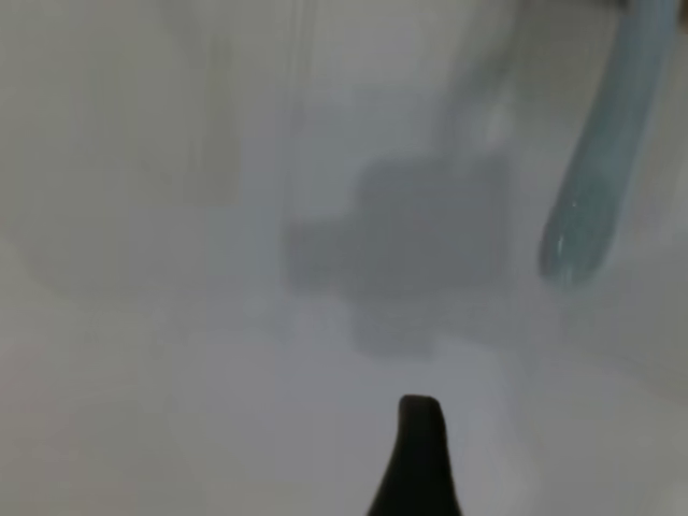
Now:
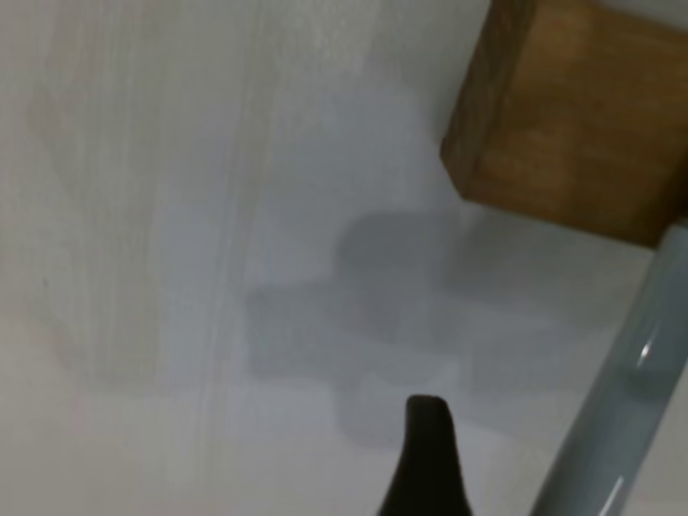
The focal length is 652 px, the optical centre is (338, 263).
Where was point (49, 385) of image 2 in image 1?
[147, 240]
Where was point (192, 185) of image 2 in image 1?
[259, 54]
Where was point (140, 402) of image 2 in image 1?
[220, 252]
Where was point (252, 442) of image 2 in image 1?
[313, 286]
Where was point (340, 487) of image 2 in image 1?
[388, 325]
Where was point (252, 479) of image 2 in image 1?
[314, 321]
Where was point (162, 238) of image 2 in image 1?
[236, 102]
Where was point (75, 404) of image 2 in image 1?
[168, 257]
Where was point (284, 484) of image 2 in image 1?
[341, 324]
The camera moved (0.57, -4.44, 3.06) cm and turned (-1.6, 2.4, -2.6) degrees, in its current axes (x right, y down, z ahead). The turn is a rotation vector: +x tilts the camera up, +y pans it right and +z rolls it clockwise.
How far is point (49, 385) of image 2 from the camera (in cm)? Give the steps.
In image 1: (147, 240)
Lens distortion: small
With the camera's turn undone = (147, 240) rotated by (1.6, -2.4, 2.6) degrees = (118, 212)
Shift in y = 212 - 385 = -173 px
Pixels from centre = 212 - 263 = -51 px
Depth = (focal length · move down - pixels from centre · move ahead) / shift = (652 · (-4.44) - (-51) · 3.06) / (-173) = (-2894.88 - (-156.06)) / (-173) = -2738.82 / (-173) = 15.8 cm
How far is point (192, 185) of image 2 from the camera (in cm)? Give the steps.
In image 1: (259, 54)
Lens distortion: small
With the camera's turn undone = (259, 54) rotated by (1.6, -2.4, 2.6) degrees = (240, 28)
Shift in y = 28 - 185 = -157 px
Pixels from centre = 28 - 263 = -235 px
Depth = (focal length · move down - pixels from centre · move ahead) / shift = (652 · (-4.44) - (-235) · 3.06) / (-157) = (-2894.88 - (-719.1)) / (-157) = -2175.78 / (-157) = 13.9 cm
